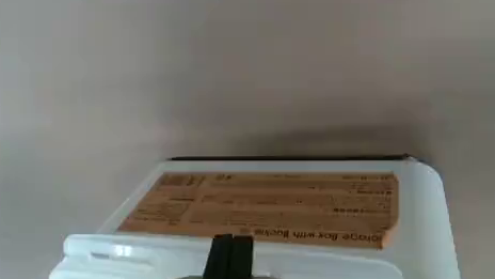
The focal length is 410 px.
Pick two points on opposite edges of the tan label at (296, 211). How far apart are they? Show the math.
True size ≈ 15.7 cm
Edges: (132, 211), (397, 211)
Size in the image = 397 - 132 = 265 px
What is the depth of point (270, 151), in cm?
28.5
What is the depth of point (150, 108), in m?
0.30
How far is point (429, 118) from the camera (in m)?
0.24
